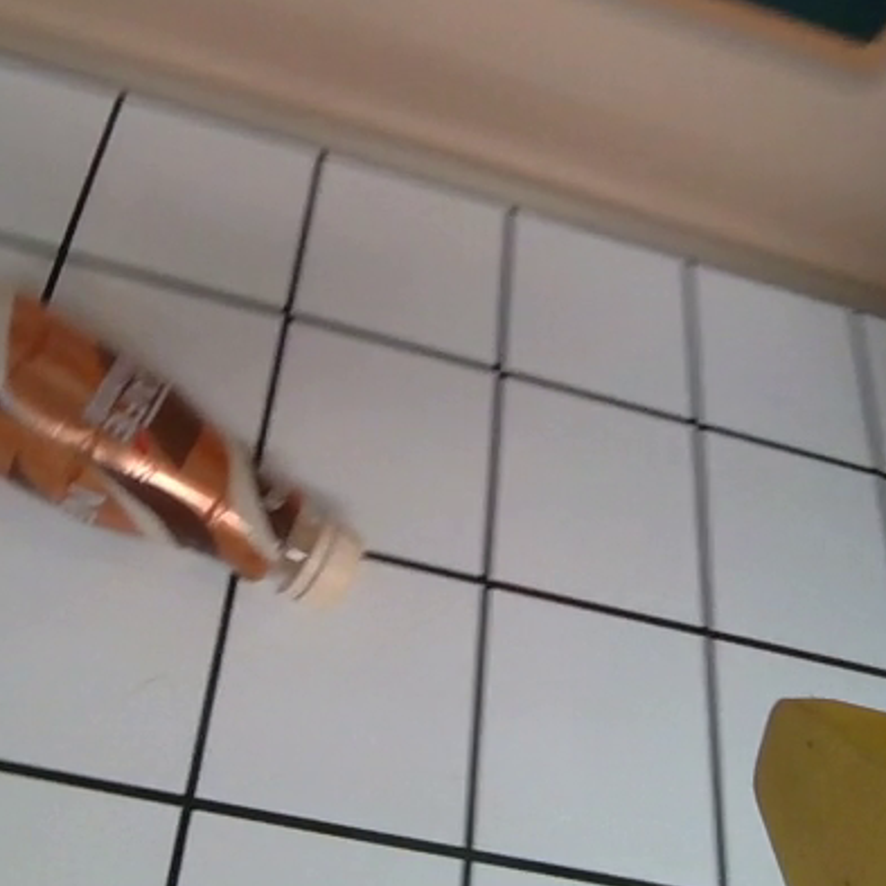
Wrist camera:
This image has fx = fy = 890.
Estimate the gripper-frame move that brings the fingertips to the wooden ledge at (501, 73). Report lengths in cm.
8.6 right, 2.9 up and 39.2 forward

does the brown plastic bottle at (107, 431) fall within 30 cm of gripper tips
True or false?
true

